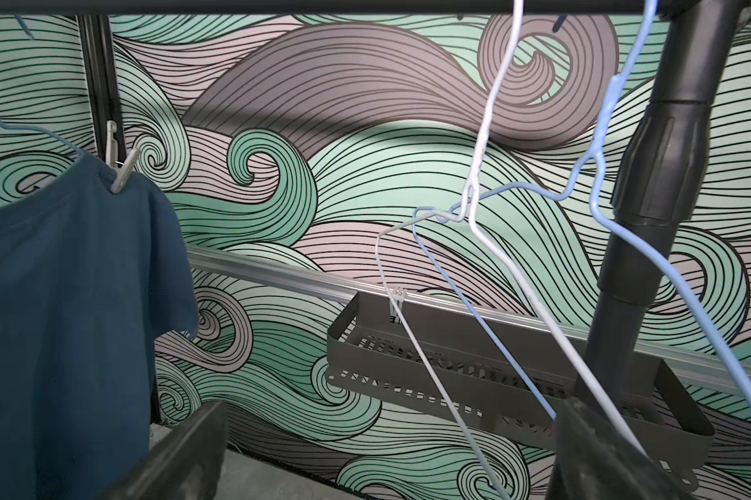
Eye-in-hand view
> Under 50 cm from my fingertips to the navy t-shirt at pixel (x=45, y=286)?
yes
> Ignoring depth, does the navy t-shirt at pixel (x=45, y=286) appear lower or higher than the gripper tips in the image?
higher
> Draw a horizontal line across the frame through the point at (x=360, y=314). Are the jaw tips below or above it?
below
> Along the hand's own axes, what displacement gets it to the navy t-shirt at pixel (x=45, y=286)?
33.3 cm to the left, then 10.5 cm down, then 20.3 cm forward
